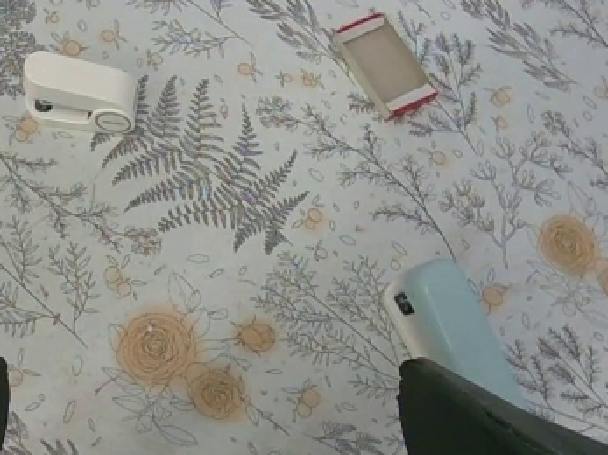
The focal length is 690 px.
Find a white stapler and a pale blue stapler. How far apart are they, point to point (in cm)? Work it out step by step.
White stapler: pixel (79, 91), depth ≈ 37.7 cm
Pale blue stapler: pixel (449, 321), depth ≈ 35.2 cm
Gap across the image ≈ 23.1 cm
Depth gap = 37.7 - 35.2 = 2.5 cm
Distance = sqrt(gap across the image^2 + depth gap^2) = sqrt(23.1^2 + 2.5^2) = 23.2 cm
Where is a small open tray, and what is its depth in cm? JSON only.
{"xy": [384, 62], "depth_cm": 44.7}
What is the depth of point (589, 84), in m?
0.464
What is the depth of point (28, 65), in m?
0.371
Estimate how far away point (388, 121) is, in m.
0.436
